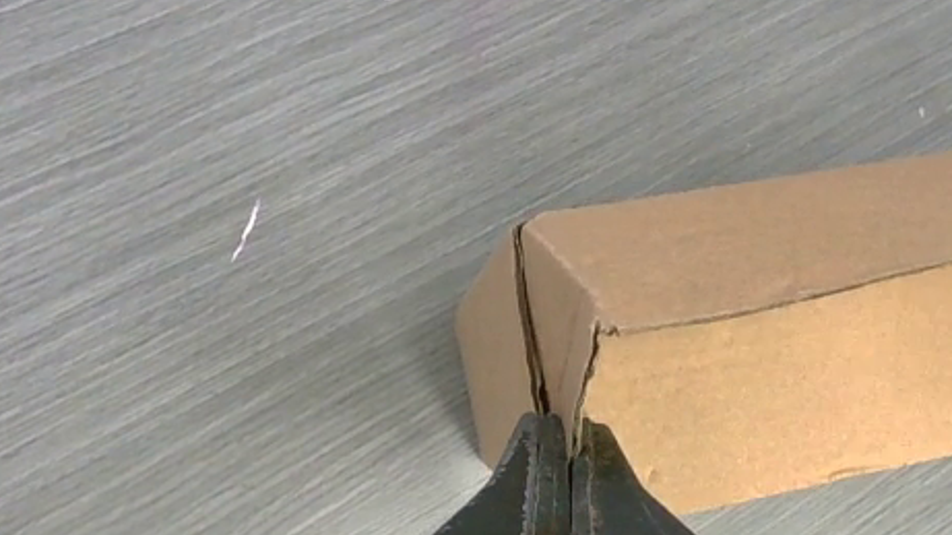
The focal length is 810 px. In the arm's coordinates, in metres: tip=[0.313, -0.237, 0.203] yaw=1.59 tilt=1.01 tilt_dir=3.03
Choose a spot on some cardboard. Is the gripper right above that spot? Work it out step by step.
Cardboard: at (771, 337)
Spot straight below the gripper: (483, 434)
Error right in the image ≈ 0.039 m
Error up in the image ≈ 0.018 m
Image right, in the arm's axes = (cos(yaw), sin(yaw)) = (cos(1.59), sin(1.59)) = (-0.019, 1.000)
Image up, in the arm's axes = (-sin(yaw), cos(yaw)) = (-1.000, -0.019)
Move = error right · image right + error up · image up = 0.039 · (-0.019, 1.000) + 0.018 · (-1.000, -0.019) = (-0.019, 0.039) m
Goal = tip + move = (0.313, -0.237) + (-0.019, 0.039) = (0.294, -0.198) m
Length of the move = √((-0.019)² + 0.039²) = 0.043 m
Lined up (within 0.02 m)? 0.043 ≥ 0.02, so no
